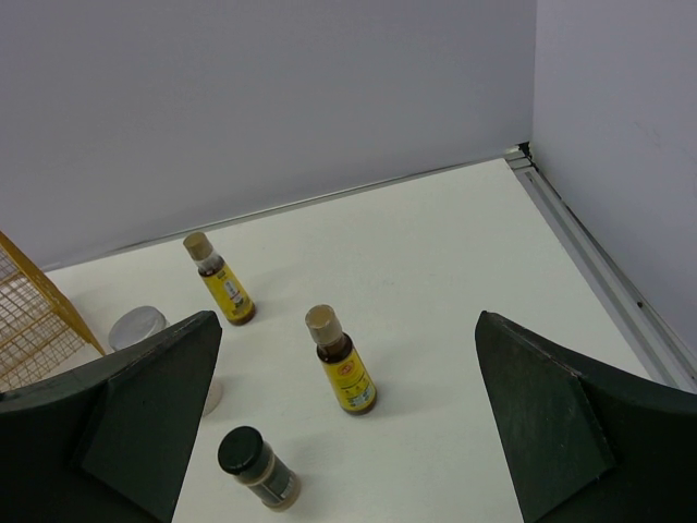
Would the spot at pixel (x=166, y=335) be farther from the viewpoint than the dark jar at (x=259, y=469)? Reply YES or NO. Answer: NO
Would the spot at pixel (x=594, y=195) be farther from the viewpoint than the spot at pixel (x=241, y=186)? Reply YES or NO. Answer: NO
Would the spot at pixel (x=623, y=187) be farther from the viewpoint than the spot at pixel (x=460, y=43)? Reply YES or NO. Answer: NO
Would the spot at pixel (x=132, y=454) be farther from the viewpoint than the spot at pixel (x=90, y=265)? Reply YES or NO. Answer: NO
